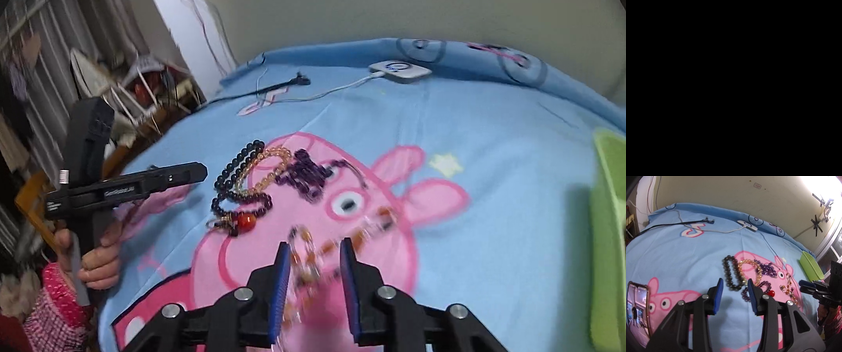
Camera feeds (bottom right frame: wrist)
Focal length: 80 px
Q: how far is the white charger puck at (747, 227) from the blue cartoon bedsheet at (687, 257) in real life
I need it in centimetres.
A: 27.7
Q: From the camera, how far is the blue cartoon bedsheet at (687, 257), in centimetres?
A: 15.4
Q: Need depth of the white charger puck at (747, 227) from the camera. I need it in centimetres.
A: 33.7
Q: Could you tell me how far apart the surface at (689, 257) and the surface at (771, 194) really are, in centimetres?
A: 42.4
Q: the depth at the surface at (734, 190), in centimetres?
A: 26.8
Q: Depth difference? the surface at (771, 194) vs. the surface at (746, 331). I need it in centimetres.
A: 17.2
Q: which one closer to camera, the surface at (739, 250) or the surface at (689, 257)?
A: surface at (689, 257)
